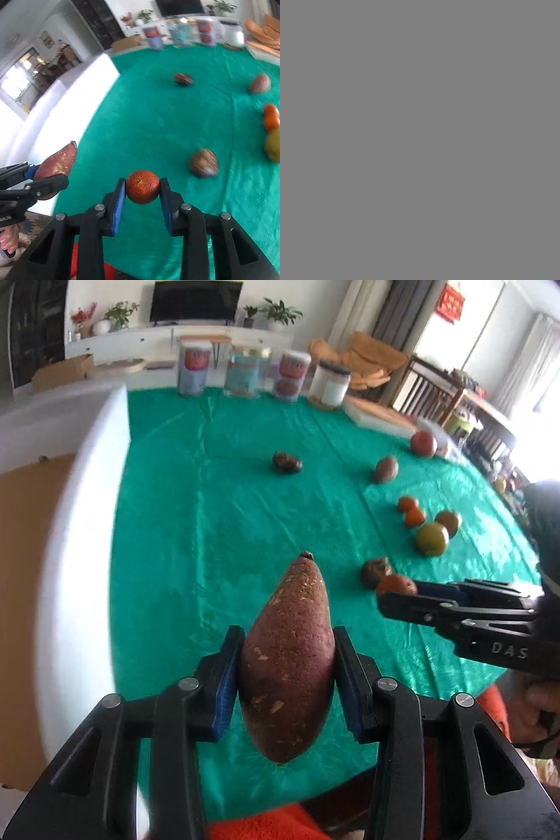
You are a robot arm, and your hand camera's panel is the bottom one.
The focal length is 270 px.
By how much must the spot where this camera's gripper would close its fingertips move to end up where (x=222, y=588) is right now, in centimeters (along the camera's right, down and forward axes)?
(-5.6, -1.1, 11.6)

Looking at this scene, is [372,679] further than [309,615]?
No

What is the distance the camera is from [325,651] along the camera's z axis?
9.0 cm

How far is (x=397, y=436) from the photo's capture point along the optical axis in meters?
0.589

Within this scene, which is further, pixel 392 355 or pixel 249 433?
pixel 392 355

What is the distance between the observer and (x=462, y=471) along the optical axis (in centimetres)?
61.1

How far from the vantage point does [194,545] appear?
265 mm

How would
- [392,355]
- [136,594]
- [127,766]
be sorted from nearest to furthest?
[127,766] → [136,594] → [392,355]

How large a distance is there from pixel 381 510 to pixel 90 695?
403 mm

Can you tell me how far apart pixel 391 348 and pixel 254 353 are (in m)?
2.214

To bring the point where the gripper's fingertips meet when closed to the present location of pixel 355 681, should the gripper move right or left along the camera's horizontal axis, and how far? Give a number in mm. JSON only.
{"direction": "right", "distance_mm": 22}

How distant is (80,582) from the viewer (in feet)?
0.460

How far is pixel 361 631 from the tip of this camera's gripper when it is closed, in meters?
0.153

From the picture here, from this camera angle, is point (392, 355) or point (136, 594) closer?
point (136, 594)

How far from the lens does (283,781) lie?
6.25 inches

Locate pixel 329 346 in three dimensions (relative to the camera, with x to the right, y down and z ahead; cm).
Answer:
(38.6, -174.0, 163.0)

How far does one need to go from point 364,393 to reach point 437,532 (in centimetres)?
263.0

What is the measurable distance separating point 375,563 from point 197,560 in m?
0.190

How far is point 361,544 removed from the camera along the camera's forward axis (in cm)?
32.4

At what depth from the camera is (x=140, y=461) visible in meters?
0.318

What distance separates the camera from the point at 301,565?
0.407 ft

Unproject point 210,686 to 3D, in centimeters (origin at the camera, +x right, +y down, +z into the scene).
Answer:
(-2.1, 3.8, 7.3)

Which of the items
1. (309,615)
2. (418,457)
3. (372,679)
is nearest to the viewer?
(372,679)

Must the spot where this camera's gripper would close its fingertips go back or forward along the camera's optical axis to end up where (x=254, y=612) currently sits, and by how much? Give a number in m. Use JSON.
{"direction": "forward", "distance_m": 0.110}

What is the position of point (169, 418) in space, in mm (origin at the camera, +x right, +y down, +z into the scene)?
(-196, -249, 394)

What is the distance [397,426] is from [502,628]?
0.621 m

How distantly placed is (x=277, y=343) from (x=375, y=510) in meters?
2.721
